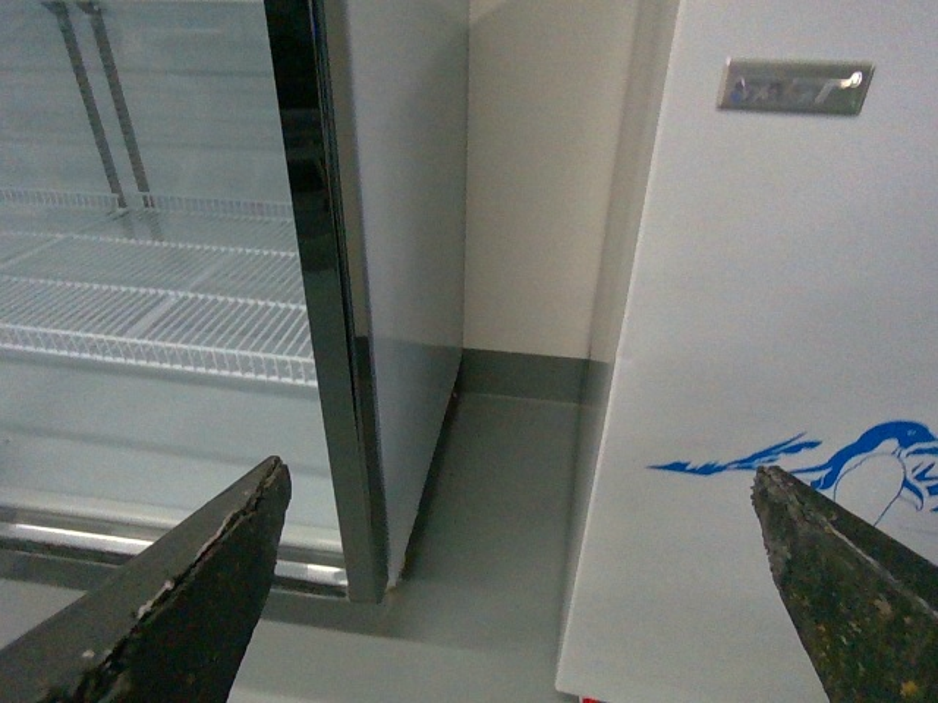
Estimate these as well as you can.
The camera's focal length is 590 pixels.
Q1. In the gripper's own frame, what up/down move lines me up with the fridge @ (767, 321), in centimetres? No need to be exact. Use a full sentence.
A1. The TCP, moving up or down in gripper coordinates to center on the fridge @ (767, 321), needs to go 9cm down.

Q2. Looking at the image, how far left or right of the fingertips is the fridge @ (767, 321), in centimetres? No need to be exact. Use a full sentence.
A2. The lateral offset of the fridge @ (767, 321) from the gripper fingertips is 17cm right.

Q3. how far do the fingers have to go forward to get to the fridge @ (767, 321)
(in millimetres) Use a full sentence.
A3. The axial distance from the jaws to the fridge @ (767, 321) is 241mm.

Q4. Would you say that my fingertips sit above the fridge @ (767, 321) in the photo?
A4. No.

